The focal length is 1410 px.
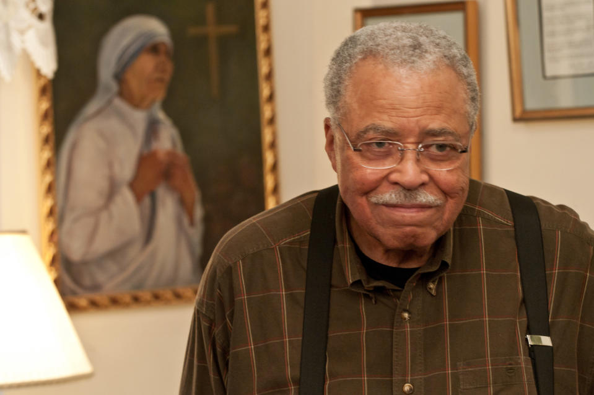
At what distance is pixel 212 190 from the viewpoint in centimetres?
452

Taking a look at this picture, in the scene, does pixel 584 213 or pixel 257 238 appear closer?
pixel 257 238

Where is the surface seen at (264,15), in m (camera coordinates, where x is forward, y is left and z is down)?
(4.49, 0.10, -0.58)

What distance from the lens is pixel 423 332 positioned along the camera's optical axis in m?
2.60

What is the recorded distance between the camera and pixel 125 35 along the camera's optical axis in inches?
173

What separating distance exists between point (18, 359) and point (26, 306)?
17 cm

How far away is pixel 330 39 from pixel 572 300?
2.00m

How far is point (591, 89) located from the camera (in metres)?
3.97

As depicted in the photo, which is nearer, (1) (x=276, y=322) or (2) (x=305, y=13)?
(1) (x=276, y=322)

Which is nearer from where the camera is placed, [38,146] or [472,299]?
[472,299]

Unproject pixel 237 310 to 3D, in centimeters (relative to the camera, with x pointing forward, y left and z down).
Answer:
(276, 12, 22)

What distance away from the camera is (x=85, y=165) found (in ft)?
14.4

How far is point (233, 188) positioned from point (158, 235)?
0.93 ft

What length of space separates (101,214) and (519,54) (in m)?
1.38

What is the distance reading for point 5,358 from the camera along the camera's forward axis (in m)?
3.56

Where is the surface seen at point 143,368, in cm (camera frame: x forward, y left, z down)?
(450, 49, 54)

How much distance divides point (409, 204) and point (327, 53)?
2.12m

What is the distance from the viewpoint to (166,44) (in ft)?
14.6

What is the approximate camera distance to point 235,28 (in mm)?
4489

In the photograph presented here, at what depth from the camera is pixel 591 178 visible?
406cm

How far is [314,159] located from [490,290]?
1.90 metres
